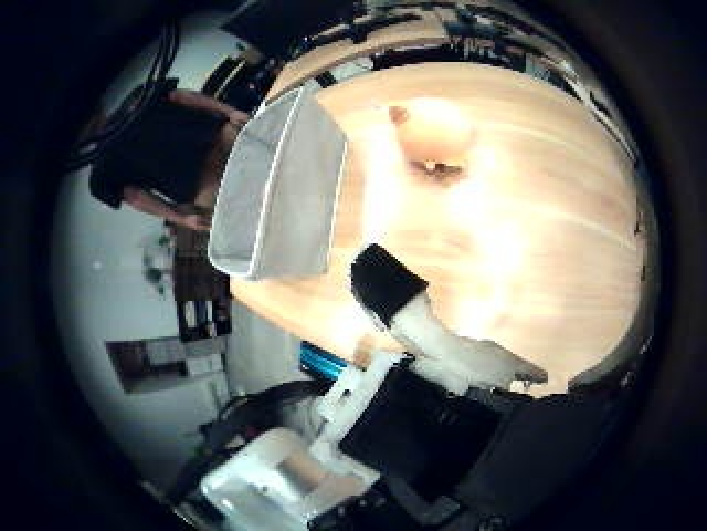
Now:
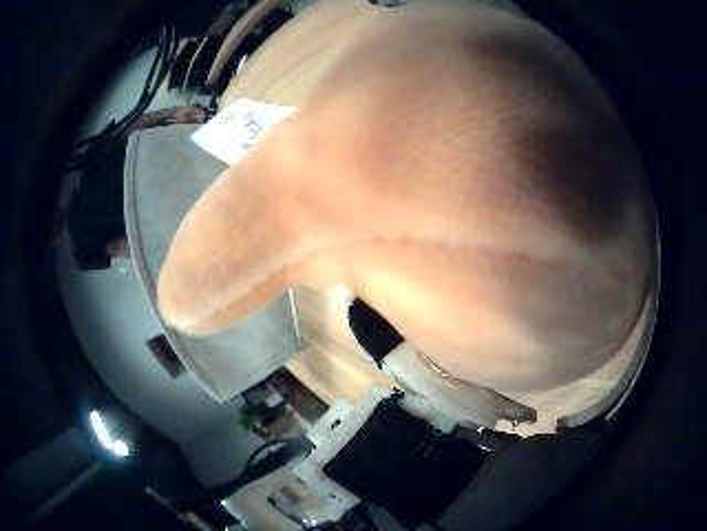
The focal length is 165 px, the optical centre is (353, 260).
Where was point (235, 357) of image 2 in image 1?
[293, 226]
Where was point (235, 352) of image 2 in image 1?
[296, 222]
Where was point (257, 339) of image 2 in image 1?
[310, 226]
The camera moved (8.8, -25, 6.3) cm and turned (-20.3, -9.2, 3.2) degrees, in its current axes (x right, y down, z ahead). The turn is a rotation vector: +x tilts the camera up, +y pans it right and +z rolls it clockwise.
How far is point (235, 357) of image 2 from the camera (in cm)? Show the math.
Match in image 1: (293, 226)
Lens distortion: too large to triangulate
Depth: about 15.9 cm
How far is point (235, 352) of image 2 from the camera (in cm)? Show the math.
Match in image 1: (296, 222)
Lens distortion: too large to triangulate
Depth: about 15.8 cm
